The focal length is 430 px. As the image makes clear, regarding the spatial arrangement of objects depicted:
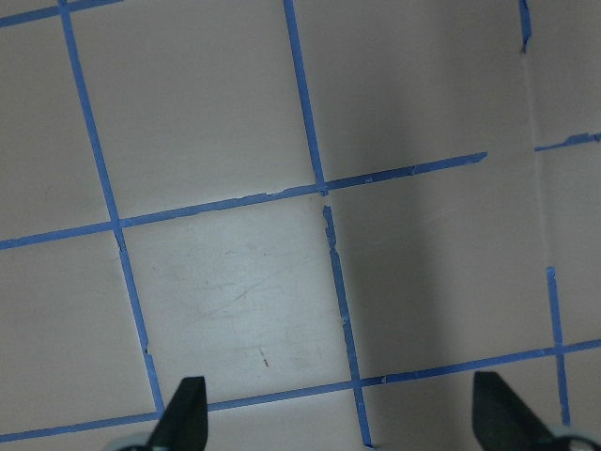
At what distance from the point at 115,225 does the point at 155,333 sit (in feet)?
0.444

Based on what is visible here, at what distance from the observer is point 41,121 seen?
0.485m

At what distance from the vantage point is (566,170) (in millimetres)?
481

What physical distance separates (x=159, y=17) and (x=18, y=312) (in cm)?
38.1

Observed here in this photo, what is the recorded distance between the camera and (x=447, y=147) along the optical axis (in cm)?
48.0

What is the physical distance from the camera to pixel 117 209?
0.498 m

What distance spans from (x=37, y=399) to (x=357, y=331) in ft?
1.323

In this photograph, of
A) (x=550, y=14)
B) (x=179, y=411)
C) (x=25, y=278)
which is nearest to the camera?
(x=179, y=411)

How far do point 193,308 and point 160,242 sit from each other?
0.087 meters

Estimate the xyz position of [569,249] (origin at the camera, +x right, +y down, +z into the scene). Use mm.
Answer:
(302, 28, 494)

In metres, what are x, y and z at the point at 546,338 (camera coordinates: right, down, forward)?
(0.284, 0.134, 0.509)

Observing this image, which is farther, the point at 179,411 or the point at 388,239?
the point at 388,239

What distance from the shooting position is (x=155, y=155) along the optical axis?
0.488m

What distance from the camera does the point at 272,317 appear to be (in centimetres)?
51.3

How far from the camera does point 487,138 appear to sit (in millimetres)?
478

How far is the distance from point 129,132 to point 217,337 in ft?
0.845

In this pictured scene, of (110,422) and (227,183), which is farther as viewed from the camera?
(110,422)

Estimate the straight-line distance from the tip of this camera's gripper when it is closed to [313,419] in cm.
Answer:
41.0

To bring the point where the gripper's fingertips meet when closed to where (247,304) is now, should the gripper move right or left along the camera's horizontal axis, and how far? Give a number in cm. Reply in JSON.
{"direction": "left", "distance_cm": 7.9}

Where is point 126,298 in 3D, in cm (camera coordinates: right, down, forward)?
(-21.1, 8.7, 51.3)

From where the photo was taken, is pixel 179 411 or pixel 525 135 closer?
pixel 179 411

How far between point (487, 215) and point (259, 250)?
26.2 cm

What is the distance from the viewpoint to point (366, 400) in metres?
0.525

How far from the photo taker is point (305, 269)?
1.652ft

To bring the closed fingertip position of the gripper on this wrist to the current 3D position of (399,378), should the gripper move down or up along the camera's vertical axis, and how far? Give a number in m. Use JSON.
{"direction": "down", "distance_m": 0.125}

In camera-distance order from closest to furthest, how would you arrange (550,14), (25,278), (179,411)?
(179,411), (550,14), (25,278)

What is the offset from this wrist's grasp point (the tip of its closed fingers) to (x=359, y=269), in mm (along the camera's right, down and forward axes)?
(51, -7, 342)
